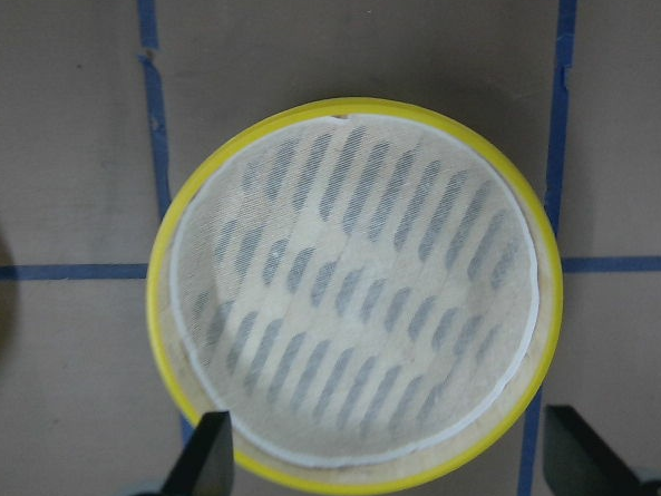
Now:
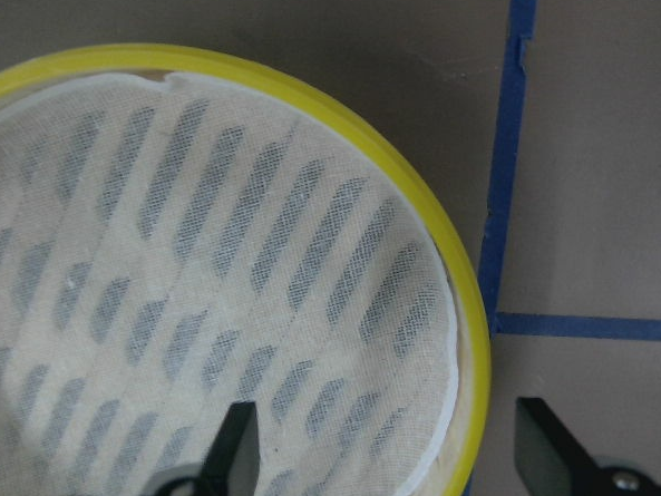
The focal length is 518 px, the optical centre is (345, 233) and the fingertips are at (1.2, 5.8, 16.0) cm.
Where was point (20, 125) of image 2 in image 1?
[250, 152]
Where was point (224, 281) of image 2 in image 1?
[377, 245]
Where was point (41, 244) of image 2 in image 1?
[256, 229]
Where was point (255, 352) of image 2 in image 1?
[398, 292]
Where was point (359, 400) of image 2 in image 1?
[468, 321]
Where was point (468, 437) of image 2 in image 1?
[549, 336]
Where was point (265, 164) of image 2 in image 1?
[404, 165]
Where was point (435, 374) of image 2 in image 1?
[521, 298]
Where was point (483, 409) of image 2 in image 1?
[557, 317]
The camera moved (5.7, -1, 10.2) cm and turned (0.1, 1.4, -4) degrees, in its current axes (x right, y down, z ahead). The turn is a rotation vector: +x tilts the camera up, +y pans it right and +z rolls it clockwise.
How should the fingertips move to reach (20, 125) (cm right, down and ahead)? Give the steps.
Match in image 1: (250, 152)
Lens distortion: small
Without the rotation = (250, 152) rotated by (-0.1, -1.4, 4) degrees = (243, 146)
Disparity in x = 243 - 20 = 223 px
Pixels from centre = 243 - 345 = -102 px
Depth = (focal length · move right - pixels from centre · move ahead) / disparity = (518 · 5.7 - (-102) · 10.2) / 223 = (2952.6 - (-1040.4)) / 223 = 3993 / 223 = 17.9 cm
Right of the camera = (x - centre x) · depth / focal length = (20 - 345) · 17.9 / 518 = -11.2 cm
Down from the camera = (y - centre y) · depth / focal length = (125 - 233) · 17.9 / 518 = -3.7 cm
Offset = (right, down, depth) - fingertips = (-11.2, -3.7, 17.9) - (1.2, 5.8, 16.0) = (-12.4, -9.5, 1.9) cm
Between the fingers? no
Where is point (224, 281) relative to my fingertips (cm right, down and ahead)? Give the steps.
Match in image 1: (377, 245)
Lens distortion: small
Without the rotation = (377, 245) rotated by (-0.1, -1.4, 4) degrees = (363, 248)
Disparity in x = 363 - 224 = 139 px
Pixels from centre = 363 - 345 = 18 px
Depth = (focal length · move right - pixels from centre · move ahead) / disparity = (518 · 5.7 - 18 · 10.2) / 139 = (2952.6 - 183.6) / 139 = 2769 / 139 = 19.9 cm
Right of the camera = (x - centre x) · depth / focal length = (224 - 345) · 19.9 / 518 = -4.6 cm
Down from the camera = (y - centre y) · depth / focal length = (281 - 233) · 19.9 / 518 = 1.8 cm
Offset = (right, down, depth) - fingertips = (-4.6, 1.8, 19.9) - (1.2, 5.8, 16.0) = (-5.8, -4.0, 3.9) cm
Between the fingers? no
